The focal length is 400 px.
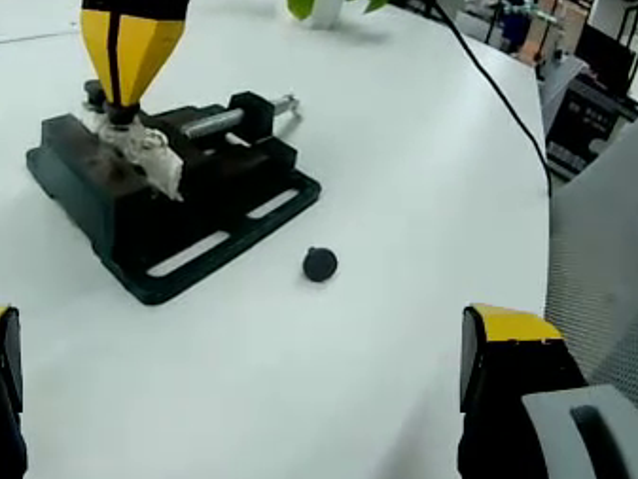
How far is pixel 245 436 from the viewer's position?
0.140m

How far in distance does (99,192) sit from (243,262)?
8.3cm

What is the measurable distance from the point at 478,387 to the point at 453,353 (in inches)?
4.65

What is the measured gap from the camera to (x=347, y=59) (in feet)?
1.921

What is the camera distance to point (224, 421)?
0.141 metres

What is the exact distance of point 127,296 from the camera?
166 mm

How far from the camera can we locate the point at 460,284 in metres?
0.250

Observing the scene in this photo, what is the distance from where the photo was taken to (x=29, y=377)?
4.66 inches

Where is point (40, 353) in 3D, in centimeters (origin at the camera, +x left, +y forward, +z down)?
(10.5, 12.8, 5.3)

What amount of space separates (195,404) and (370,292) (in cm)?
11.3

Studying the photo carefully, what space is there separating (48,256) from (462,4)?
5.484 meters

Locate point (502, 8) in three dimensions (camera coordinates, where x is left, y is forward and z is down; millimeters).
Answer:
(-2434, 3984, -2594)

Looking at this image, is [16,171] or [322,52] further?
[322,52]

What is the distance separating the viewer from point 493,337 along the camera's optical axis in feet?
0.328

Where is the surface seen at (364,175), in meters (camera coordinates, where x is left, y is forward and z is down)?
(-0.037, 0.318, -0.050)

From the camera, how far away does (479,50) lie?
1258 millimetres

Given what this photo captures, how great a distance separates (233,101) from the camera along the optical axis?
0.838ft

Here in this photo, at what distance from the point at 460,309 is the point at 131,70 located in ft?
0.721

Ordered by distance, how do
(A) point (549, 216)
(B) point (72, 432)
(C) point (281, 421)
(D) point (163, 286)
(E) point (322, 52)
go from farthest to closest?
(E) point (322, 52) > (A) point (549, 216) > (D) point (163, 286) > (C) point (281, 421) > (B) point (72, 432)

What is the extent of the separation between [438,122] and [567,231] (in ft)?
0.726

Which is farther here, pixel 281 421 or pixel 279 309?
pixel 279 309

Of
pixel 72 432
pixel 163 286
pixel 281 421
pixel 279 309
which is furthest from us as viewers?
pixel 279 309

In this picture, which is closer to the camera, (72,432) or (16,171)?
(72,432)
